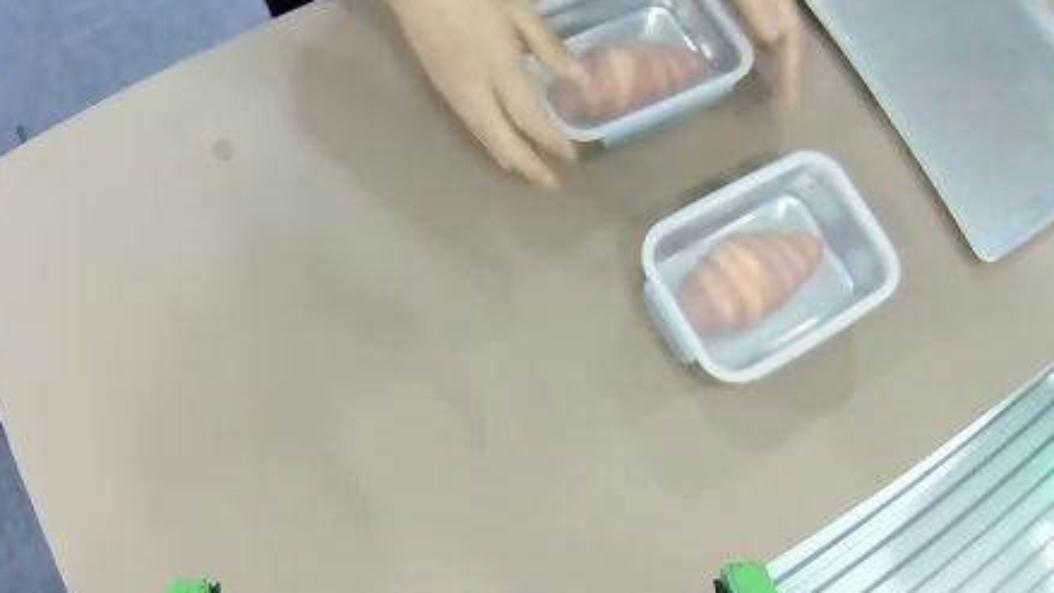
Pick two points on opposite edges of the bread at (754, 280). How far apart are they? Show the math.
Real size: about 6.6 cm
Edge pixels: (726, 238), (774, 310)
Size in pixels = sqrt((774 - 726)^2 + (310 - 238)^2) = 87 px
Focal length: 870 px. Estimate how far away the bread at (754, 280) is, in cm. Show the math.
Depth = focal length * real size / size in pixels = 870 * 6.6 / 87 = 66.0 cm
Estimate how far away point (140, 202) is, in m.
0.674
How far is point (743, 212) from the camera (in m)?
0.672
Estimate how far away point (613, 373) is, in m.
0.657
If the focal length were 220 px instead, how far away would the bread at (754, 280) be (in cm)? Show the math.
Depth = focal length * real size / size in pixels = 220 * 6.6 / 87 = 16.7 cm
